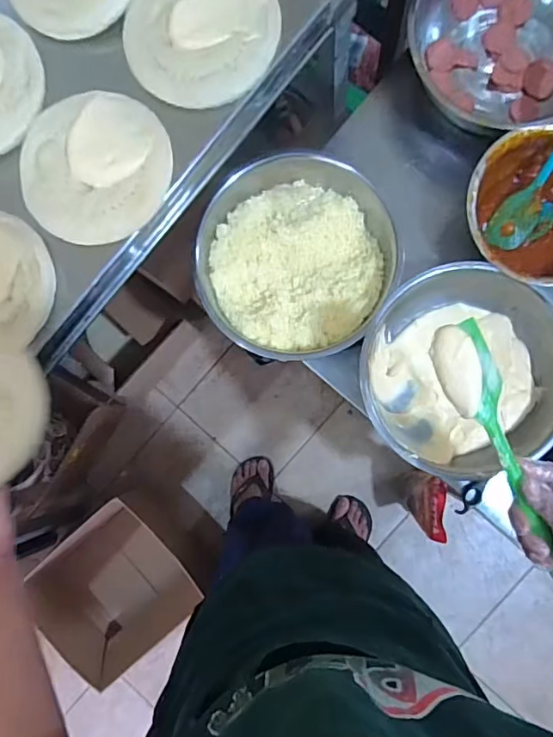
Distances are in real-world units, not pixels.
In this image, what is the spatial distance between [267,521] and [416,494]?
0.323 m

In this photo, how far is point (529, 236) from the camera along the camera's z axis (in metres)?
0.689

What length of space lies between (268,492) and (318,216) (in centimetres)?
70.8

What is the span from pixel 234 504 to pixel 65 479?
413mm

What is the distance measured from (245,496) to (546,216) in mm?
841

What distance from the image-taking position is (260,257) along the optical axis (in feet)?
2.383

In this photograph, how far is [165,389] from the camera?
1292 millimetres

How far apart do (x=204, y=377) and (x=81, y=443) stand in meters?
0.335

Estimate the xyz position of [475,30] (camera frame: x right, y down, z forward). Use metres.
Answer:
(0.278, -0.466, 0.764)

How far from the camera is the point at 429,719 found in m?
0.260

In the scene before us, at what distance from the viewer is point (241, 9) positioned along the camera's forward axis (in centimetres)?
51.9

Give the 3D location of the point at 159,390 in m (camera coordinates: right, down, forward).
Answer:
(-0.293, 0.062, 1.289)

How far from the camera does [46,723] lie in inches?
13.98

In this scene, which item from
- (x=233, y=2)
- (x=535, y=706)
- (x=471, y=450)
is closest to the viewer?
(x=233, y=2)

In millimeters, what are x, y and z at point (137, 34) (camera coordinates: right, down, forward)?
(-133, -315, 528)

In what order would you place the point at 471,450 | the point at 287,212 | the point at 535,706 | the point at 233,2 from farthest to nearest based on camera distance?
1. the point at 535,706
2. the point at 287,212
3. the point at 471,450
4. the point at 233,2

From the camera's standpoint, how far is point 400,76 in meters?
0.823

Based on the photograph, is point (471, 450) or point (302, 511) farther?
point (302, 511)

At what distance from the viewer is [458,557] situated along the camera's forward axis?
1.205 m

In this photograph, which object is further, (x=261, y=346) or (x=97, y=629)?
(x=97, y=629)

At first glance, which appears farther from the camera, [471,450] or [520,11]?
[520,11]

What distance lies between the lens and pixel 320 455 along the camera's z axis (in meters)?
1.252

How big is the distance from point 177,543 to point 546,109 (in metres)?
1.050
